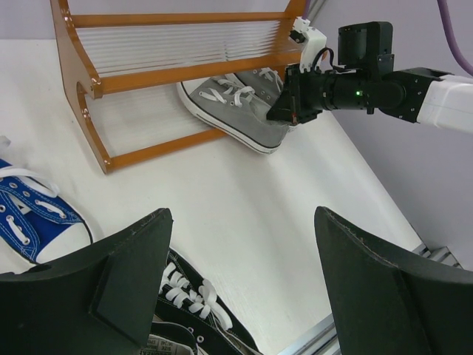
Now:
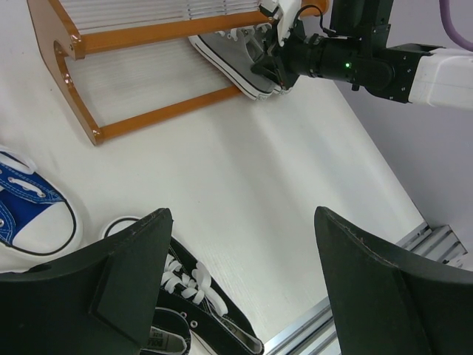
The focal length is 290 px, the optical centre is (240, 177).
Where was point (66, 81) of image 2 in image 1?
[85, 116]
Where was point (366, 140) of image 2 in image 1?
[362, 165]
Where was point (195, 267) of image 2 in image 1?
[201, 284]
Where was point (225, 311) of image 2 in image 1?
[230, 325]
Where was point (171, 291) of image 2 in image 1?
[179, 306]
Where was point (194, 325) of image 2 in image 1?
[201, 340]
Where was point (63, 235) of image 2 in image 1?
hidden
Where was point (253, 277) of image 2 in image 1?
[256, 296]
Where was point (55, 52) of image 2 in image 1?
[77, 91]
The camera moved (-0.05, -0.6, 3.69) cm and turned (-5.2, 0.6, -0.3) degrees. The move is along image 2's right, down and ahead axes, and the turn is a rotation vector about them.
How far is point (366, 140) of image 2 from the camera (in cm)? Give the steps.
In image 1: (362, 165)
Lens distortion: small
Corrected for the turn = (362, 165) rotated by (5.2, -0.6, 0.3) degrees = (360, 139)
Parallax in x = 360 - 366 = -6 px, too small to triangulate
Depth by eye ~ 70.9 cm
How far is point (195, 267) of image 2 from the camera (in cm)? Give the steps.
In image 1: (201, 284)
Lens distortion: small
Corrected for the turn = (201, 284) rotated by (5.2, -0.6, 0.3) degrees = (199, 255)
Parallax in y = 255 - 267 = -12 px
Pixels from centre = 255 - 177 = 78 px
Depth = (focal length * move down - pixels from centre * move ahead) / parallax = (290 * (-0.6) - 78 * 3.69) / (-12) = (-174 - 287.82) / (-12) = -461.82 / (-12) = 38.5 cm
